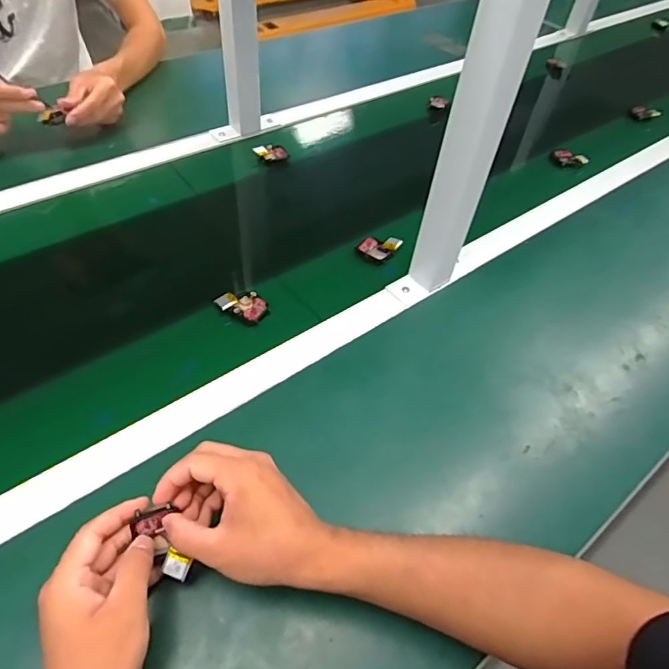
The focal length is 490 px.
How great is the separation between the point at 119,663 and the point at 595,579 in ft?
1.052

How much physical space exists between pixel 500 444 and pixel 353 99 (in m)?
0.596

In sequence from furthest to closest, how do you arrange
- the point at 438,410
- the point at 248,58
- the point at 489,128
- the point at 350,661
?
the point at 248,58 → the point at 438,410 → the point at 489,128 → the point at 350,661

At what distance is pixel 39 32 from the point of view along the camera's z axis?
0.854 metres

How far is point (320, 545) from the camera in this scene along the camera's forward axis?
13.48 inches

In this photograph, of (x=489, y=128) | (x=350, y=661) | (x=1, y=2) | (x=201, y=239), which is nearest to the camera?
(x=350, y=661)

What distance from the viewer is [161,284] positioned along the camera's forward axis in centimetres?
113.7

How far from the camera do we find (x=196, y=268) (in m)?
1.138

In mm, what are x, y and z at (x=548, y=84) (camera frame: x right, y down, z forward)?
(510, -596, 1178)

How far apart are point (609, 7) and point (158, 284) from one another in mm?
1434

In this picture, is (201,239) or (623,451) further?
(201,239)

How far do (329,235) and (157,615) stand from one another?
877 millimetres

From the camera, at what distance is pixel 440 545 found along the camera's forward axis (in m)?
0.360

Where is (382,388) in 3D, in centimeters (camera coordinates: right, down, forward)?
(5.0, 5.6, 51.3)

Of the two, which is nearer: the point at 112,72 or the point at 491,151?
the point at 491,151

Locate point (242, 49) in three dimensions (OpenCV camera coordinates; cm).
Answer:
(-13.2, -40.8, 70.8)

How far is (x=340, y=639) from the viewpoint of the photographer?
0.375m

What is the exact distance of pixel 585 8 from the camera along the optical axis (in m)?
1.089

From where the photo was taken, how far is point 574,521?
17.76 inches

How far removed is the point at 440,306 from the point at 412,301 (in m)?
0.034

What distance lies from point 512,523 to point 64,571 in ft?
1.180

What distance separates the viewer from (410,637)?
0.373m

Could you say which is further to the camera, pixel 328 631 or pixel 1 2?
pixel 1 2
